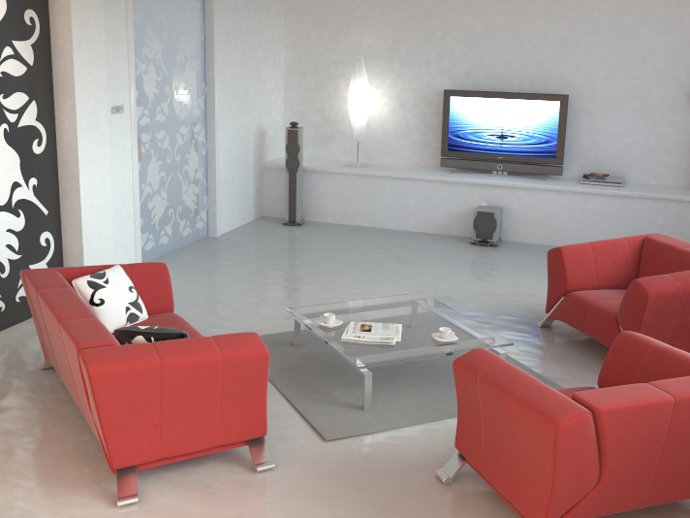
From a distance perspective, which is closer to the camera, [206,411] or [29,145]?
[206,411]

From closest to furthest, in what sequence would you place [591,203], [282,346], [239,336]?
[239,336] → [282,346] → [591,203]

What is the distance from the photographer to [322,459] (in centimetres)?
457

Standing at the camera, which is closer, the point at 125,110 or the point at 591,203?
the point at 125,110

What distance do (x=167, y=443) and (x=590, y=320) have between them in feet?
10.3

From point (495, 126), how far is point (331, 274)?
283 cm

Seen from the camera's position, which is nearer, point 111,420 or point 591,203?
point 111,420

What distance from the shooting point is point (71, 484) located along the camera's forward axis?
4257mm

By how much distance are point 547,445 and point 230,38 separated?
667 centimetres

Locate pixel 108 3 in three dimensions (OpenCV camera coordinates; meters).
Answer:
(-1.96, -2.12, 7.05)

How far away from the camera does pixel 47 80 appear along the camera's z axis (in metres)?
6.46

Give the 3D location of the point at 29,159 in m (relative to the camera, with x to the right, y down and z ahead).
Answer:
(-2.36, -0.74, 6.38)

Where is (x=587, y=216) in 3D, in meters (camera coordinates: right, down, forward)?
(2.54, -0.44, 9.01)

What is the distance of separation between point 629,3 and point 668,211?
222 centimetres

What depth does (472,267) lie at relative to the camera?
8300 millimetres

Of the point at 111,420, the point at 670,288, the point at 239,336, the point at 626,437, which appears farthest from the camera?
the point at 670,288

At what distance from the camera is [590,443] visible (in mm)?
3570

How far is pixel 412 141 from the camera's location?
10101 millimetres

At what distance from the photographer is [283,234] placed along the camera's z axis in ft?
31.0

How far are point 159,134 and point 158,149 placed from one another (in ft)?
0.49

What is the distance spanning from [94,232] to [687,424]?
15.8 ft

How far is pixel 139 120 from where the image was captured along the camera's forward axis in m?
7.82

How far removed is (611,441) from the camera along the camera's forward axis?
3.60 meters
